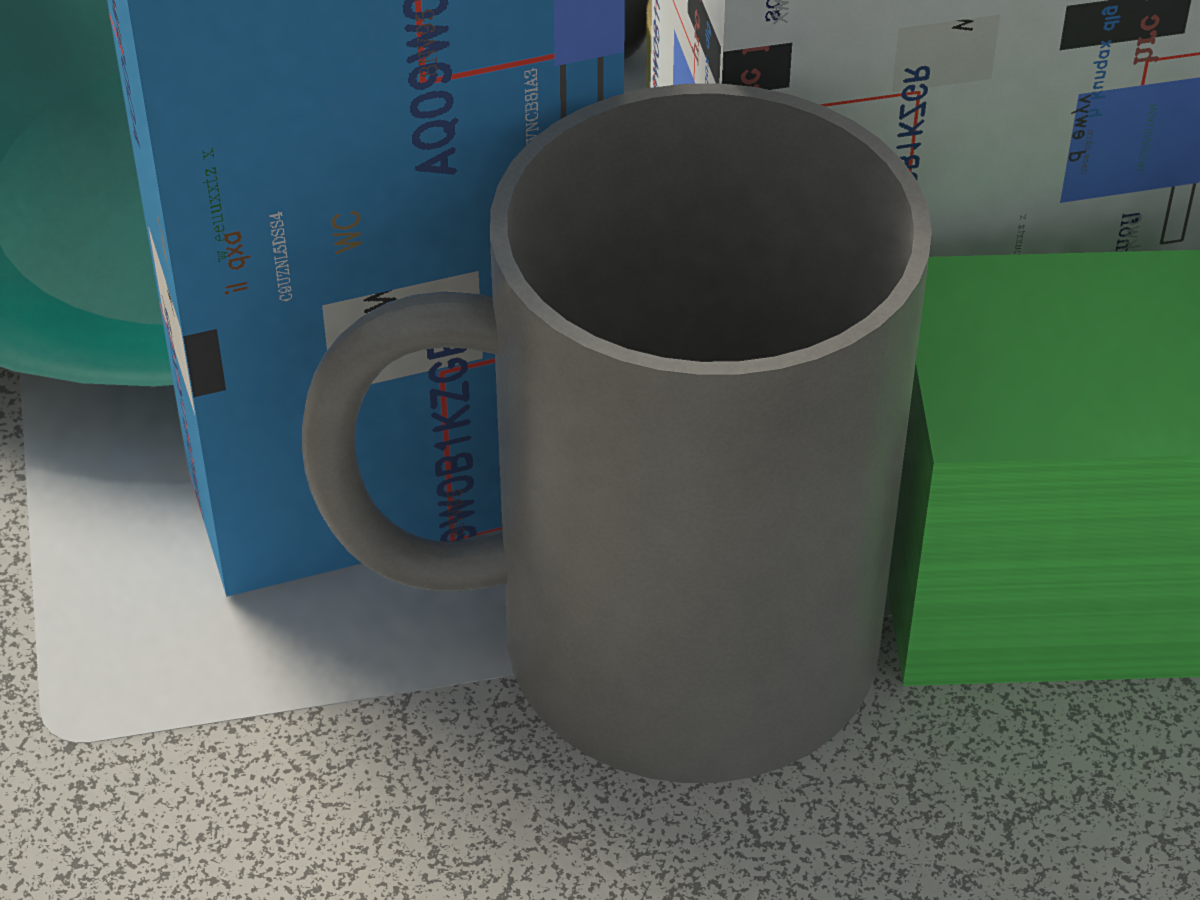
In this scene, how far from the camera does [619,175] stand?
0.472 metres

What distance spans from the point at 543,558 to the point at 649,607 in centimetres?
2.3

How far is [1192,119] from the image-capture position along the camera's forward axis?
0.499 m

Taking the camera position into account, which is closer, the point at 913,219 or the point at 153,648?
the point at 913,219

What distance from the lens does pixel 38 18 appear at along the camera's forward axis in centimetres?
64.1

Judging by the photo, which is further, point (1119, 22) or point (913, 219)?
point (1119, 22)

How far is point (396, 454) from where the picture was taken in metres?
0.511

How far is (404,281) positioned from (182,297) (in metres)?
0.043

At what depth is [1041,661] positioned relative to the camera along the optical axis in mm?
505

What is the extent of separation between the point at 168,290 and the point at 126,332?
95 mm

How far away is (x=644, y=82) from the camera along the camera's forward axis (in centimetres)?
64.5

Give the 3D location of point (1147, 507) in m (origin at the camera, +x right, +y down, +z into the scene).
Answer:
(0.103, 0.011, 0.472)

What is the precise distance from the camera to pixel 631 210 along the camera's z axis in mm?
479

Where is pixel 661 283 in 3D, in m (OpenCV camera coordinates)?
(0.012, -0.033, 0.495)

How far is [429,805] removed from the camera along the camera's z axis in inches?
19.25

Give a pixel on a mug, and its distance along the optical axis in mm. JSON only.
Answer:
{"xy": [668, 477], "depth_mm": 430}

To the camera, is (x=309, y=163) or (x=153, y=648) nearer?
(x=309, y=163)

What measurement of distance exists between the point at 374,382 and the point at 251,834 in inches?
3.57
